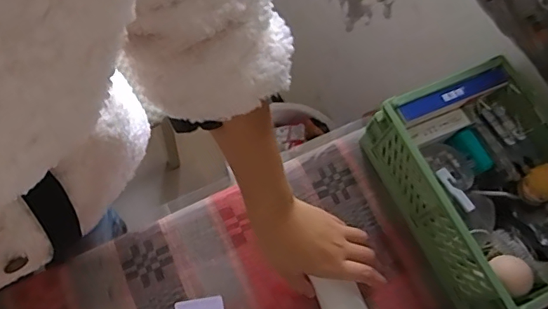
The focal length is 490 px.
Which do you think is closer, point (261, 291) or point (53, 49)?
point (53, 49)

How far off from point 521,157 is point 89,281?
522 mm

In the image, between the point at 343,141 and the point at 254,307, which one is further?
the point at 343,141

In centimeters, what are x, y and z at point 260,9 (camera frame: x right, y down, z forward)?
(-1.2, -10.7, 36.3)

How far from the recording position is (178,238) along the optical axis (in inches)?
22.90

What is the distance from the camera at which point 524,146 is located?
24.35 inches

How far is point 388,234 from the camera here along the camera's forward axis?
620 millimetres

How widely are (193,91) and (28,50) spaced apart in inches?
8.02

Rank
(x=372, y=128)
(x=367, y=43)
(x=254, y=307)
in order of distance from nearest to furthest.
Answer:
1. (x=254, y=307)
2. (x=372, y=128)
3. (x=367, y=43)

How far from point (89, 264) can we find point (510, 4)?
0.573 m

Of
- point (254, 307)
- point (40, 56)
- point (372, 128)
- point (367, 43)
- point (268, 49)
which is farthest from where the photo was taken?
point (367, 43)

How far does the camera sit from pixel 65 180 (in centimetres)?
40.3

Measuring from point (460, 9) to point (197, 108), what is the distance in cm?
46.0

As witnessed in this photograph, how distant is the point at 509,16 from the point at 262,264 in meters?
0.410

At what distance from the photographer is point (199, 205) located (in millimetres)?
605

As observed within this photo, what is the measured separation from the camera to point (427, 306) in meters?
0.593

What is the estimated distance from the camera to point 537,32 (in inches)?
23.10

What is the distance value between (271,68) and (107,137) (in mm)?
161

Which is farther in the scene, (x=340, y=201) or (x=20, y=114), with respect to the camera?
(x=340, y=201)

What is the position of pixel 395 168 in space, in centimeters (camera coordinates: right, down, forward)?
(14.0, 1.6, 60.2)

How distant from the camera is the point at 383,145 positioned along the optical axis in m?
0.608

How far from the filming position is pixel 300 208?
0.527 m

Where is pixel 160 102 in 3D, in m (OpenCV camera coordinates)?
(-0.094, -0.042, 0.396)
